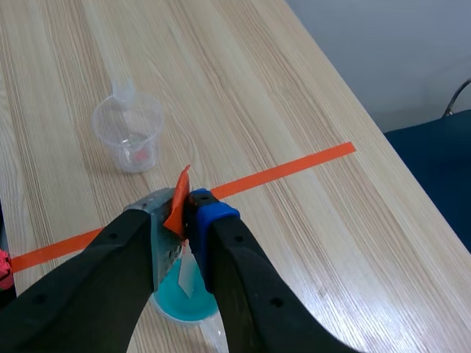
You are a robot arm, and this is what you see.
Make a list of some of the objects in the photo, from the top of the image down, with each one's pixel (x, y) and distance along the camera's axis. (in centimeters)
clear plastic measuring cup: [129, 121], 51.5 cm
dark blue chair: [437, 152], 87.0 cm
orange tape strip: [79, 242], 43.3 cm

